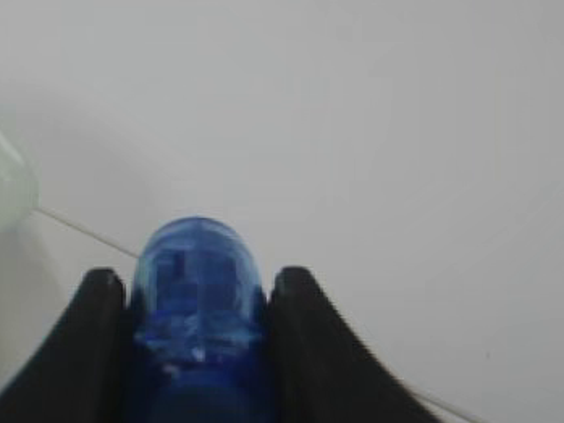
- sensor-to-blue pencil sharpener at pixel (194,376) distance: 10 cm
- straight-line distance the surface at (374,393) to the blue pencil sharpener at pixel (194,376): 2 cm
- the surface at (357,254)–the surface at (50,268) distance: 13 cm
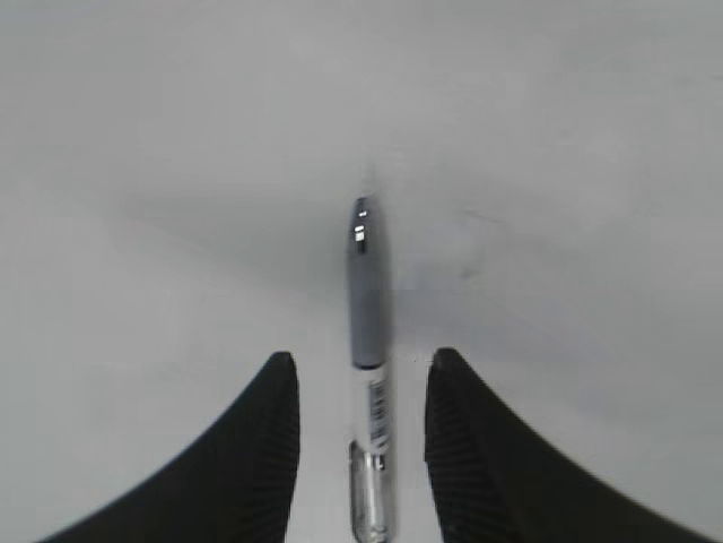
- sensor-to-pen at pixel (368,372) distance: 19 cm
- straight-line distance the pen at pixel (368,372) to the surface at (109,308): 10 cm
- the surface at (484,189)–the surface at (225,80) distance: 9 cm
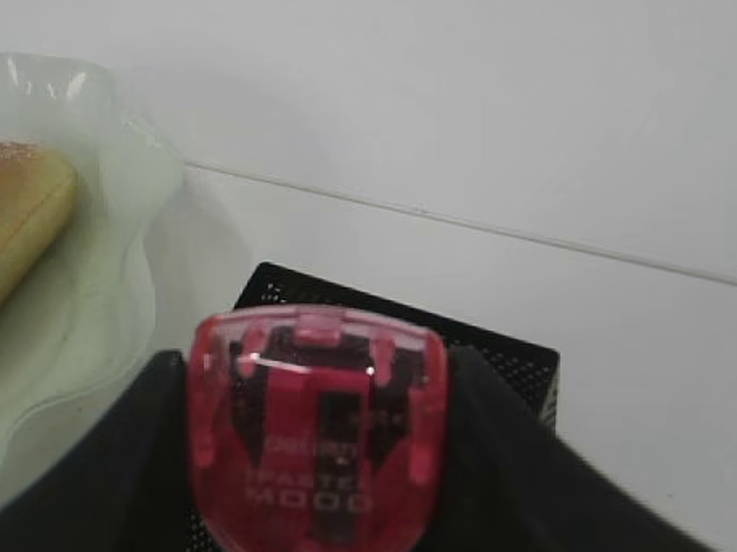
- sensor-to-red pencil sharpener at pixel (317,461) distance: 11 cm
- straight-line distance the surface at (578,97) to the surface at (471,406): 27 cm
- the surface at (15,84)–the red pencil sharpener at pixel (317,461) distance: 30 cm
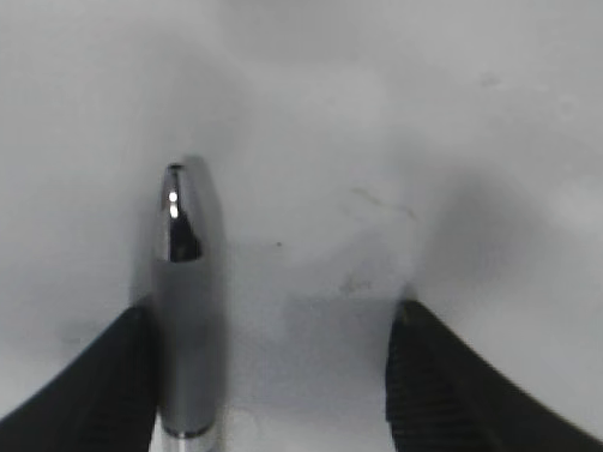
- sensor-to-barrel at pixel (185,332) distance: 11 cm
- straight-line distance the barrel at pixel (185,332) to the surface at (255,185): 3 cm
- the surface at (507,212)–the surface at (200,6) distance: 7 cm
